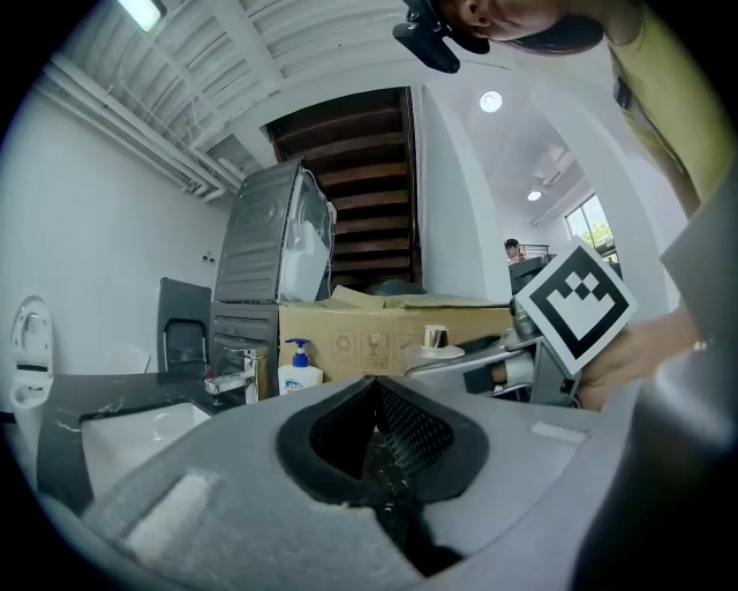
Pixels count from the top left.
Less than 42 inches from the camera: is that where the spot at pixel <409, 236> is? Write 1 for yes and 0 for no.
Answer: 0
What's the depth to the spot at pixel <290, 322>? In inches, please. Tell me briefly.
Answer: Approximately 14.0 inches.
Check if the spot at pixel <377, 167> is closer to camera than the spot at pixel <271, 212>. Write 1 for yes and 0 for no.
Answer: 0
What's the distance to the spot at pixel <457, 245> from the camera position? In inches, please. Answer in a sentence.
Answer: It's roughly 30.8 inches from the lens.
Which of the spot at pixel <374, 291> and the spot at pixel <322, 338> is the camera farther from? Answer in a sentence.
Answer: The spot at pixel <374, 291> is the farther one.
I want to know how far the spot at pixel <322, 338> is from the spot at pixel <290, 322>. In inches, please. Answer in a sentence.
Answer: The distance is about 3.4 inches.
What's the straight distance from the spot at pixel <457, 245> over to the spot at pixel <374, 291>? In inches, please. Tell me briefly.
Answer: roughly 27.2 inches
